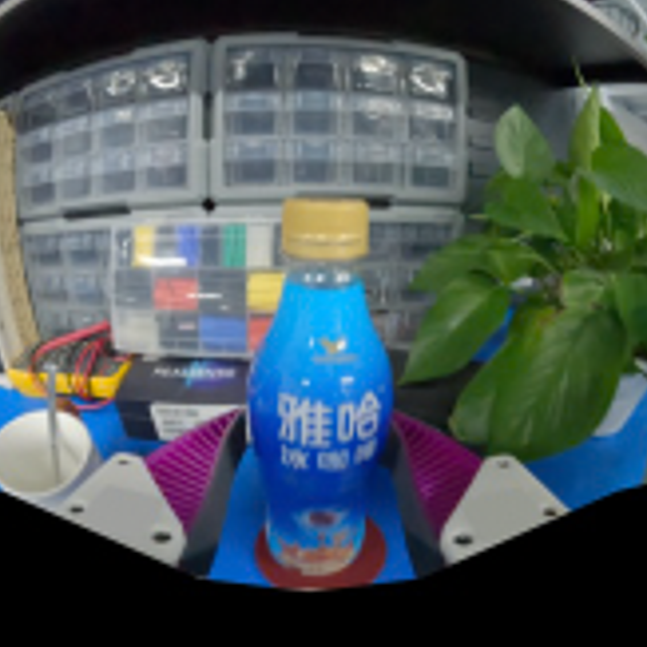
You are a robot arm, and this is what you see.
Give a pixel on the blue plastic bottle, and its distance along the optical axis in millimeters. (327, 410), 109 millimeters
